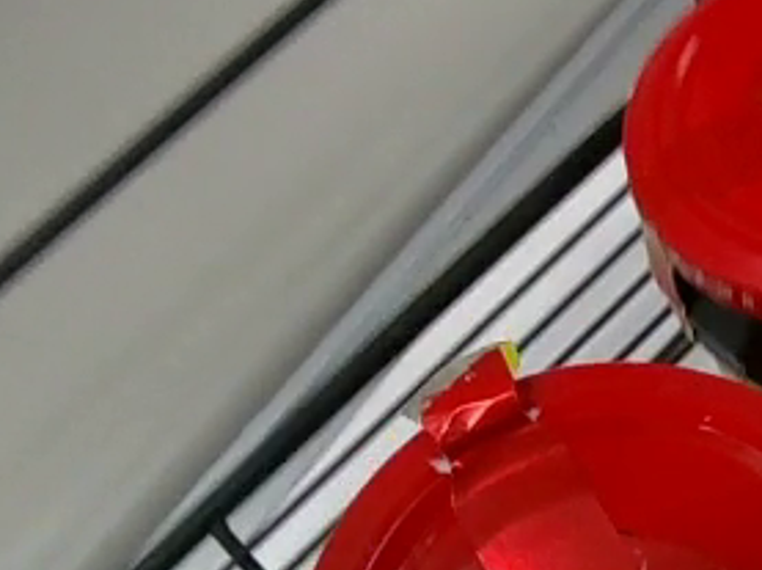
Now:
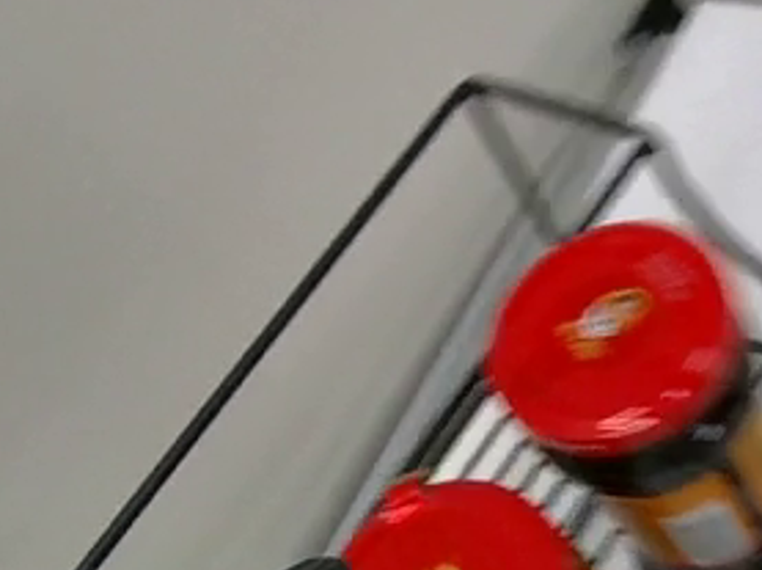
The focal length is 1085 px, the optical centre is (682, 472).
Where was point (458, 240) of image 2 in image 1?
out of view
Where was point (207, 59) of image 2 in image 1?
out of view
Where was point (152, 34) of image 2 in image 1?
out of view
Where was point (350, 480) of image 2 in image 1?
[371, 256]
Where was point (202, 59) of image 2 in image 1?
out of view
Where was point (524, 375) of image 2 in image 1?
[684, 160]
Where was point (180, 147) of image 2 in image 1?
out of view
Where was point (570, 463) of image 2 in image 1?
[724, 325]
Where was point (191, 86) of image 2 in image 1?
out of view
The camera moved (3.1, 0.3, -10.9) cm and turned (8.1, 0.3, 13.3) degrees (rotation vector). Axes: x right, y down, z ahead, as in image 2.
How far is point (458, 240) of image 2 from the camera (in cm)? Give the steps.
Match in image 1: out of view, so can't triangulate
Estimated depth ≈ 64.7 cm
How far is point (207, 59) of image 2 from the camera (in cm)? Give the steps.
Match in image 1: out of view, so can't triangulate
Estimated depth ≈ 45.8 cm
